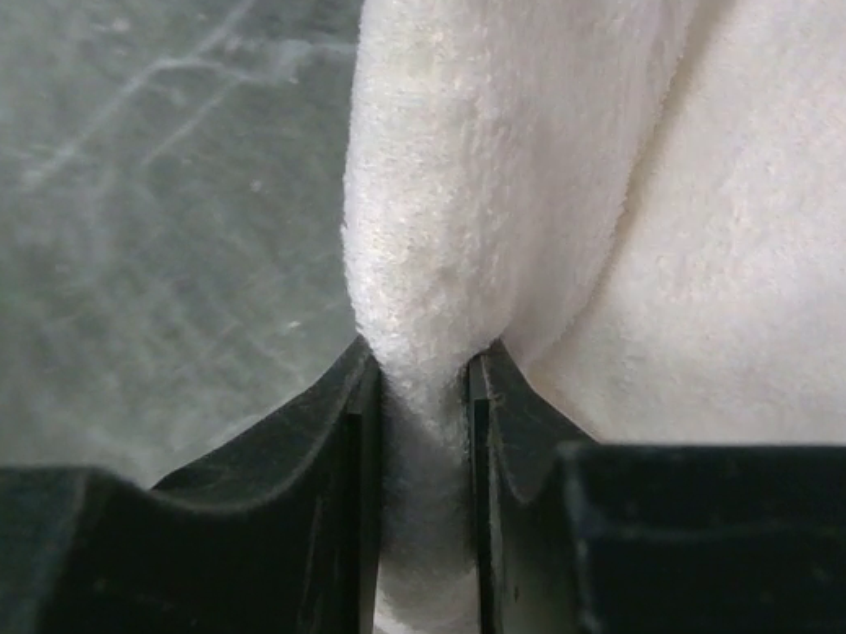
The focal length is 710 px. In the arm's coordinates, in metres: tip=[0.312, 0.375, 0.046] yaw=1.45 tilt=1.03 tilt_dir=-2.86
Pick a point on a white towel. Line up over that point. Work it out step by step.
White towel: pixel (744, 154)
Where the gripper would land: (515, 339)
Gap right in the image: about 0.059 m
Gap up in the image: about 0.037 m
Image right, in the arm's axes = (cos(yaw), sin(yaw)) = (cos(1.45), sin(1.45)) = (0.121, 0.993)
Image up, in the arm's axes = (-sin(yaw), cos(yaw)) = (-0.993, 0.121)
Move = gap right * image right + gap up * image up = 0.059 * (0.121, 0.993) + 0.037 * (-0.993, 0.121) = (-0.030, 0.063) m
Goal = tip + move = (0.312, 0.375) + (-0.030, 0.063) = (0.282, 0.438) m
Length of the move = sqrt((-0.030)^2 + 0.063^2) = 0.070 m
Lined up before the move (within 0.02 m)? 0.070 >= 0.02, so no
